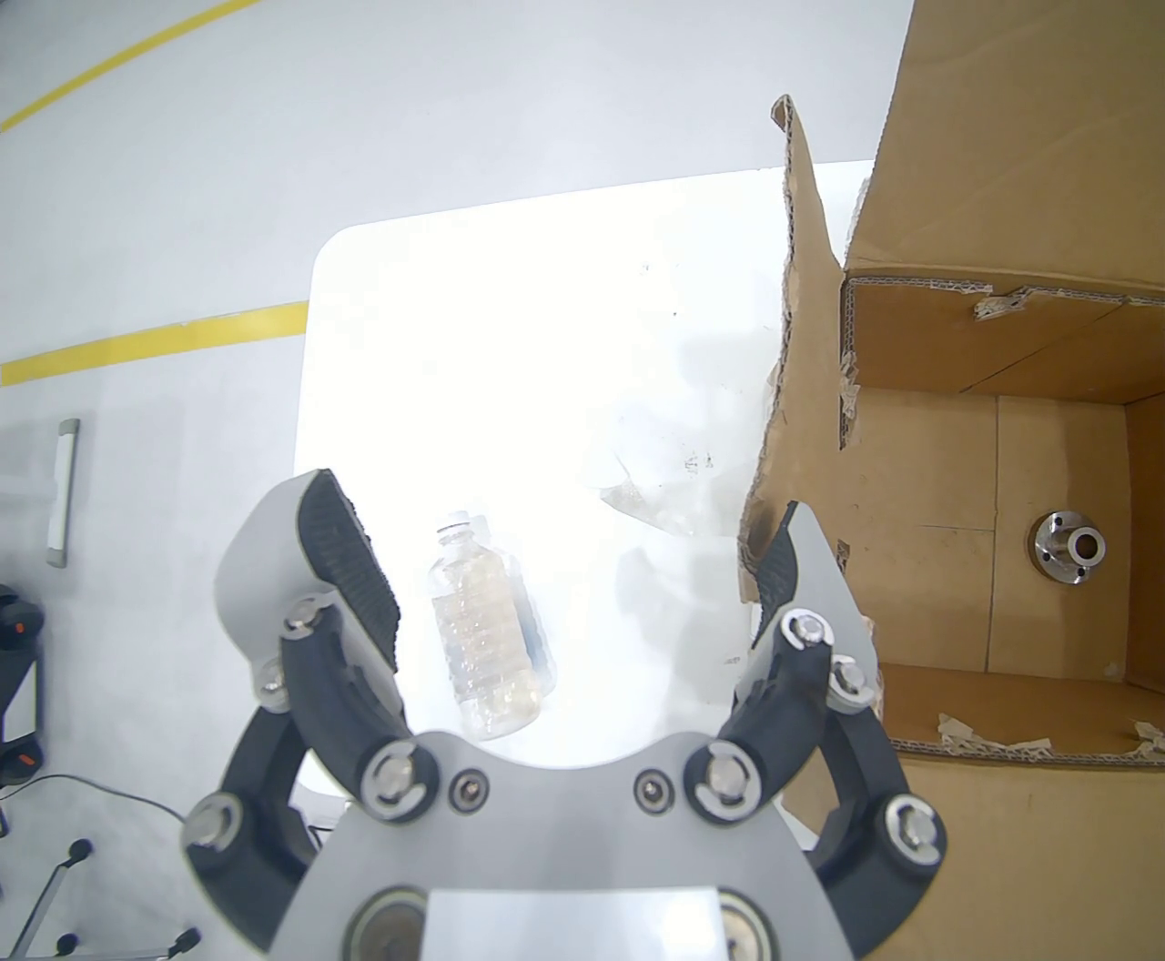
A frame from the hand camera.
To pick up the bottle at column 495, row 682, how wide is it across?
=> ~2.5 inches
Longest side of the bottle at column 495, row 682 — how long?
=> ~7.2 inches
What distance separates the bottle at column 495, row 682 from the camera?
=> ~13.8 inches
